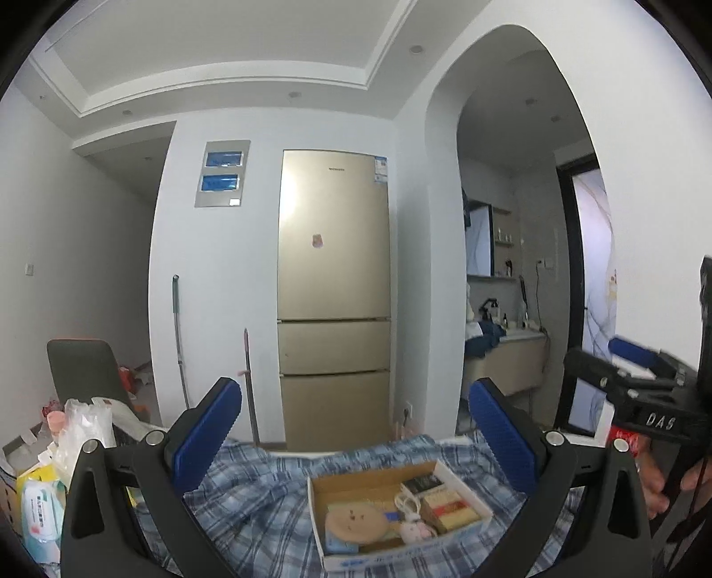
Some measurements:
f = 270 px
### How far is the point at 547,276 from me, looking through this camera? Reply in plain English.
The camera is separated from the point at 547,276 by 73 in.

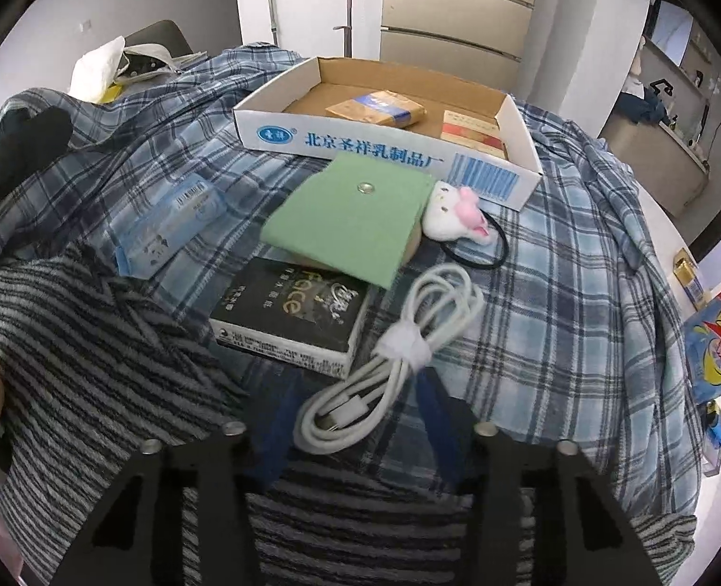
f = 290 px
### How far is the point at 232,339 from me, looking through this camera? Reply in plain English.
The camera is separated from the point at 232,339 by 5 in.

